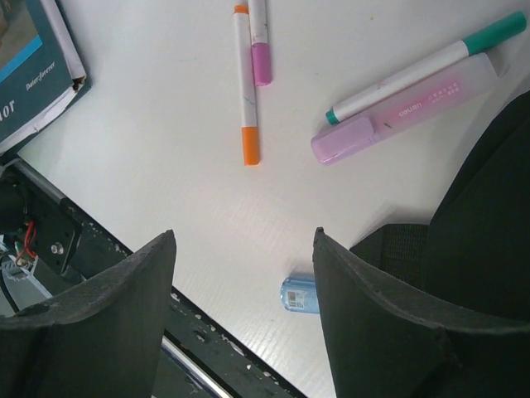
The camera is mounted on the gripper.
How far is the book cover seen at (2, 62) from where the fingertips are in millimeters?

approx. 364 mm

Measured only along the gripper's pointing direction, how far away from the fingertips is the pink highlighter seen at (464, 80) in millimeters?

approx. 109 mm

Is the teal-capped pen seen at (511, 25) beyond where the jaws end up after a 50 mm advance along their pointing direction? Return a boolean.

true

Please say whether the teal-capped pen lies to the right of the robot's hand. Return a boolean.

true

